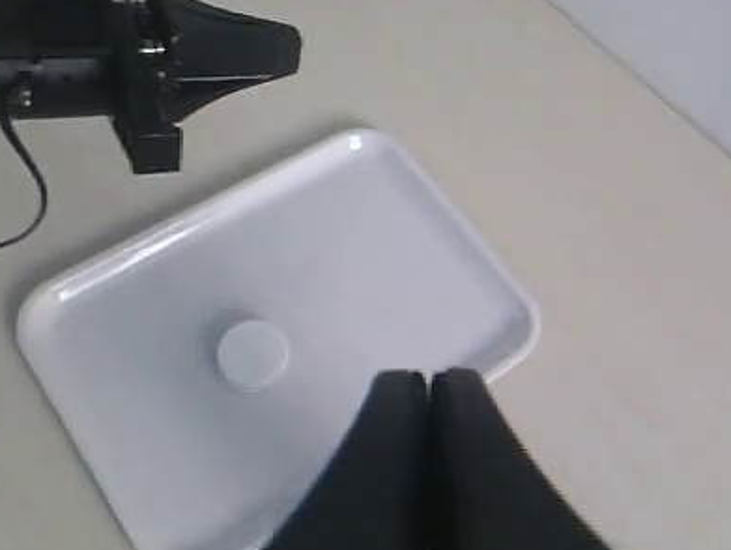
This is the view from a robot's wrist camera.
Looking at the spot at pixel (337, 131) and the spot at pixel (15, 440), the camera sits closer to the spot at pixel (15, 440).
The 3D distance between the spot at pixel (15, 440) and the tray at pixel (387, 240) comes to 23 centimetres.
The camera's distance to the spot at pixel (114, 376) comes out to 53 centimetres.
Looking through the camera, the tray at pixel (387, 240) is about 58 centimetres away.
The camera is separated from the spot at pixel (427, 337) by 55 centimetres.
Looking through the camera, the spot at pixel (500, 186) is about 61 centimetres away.
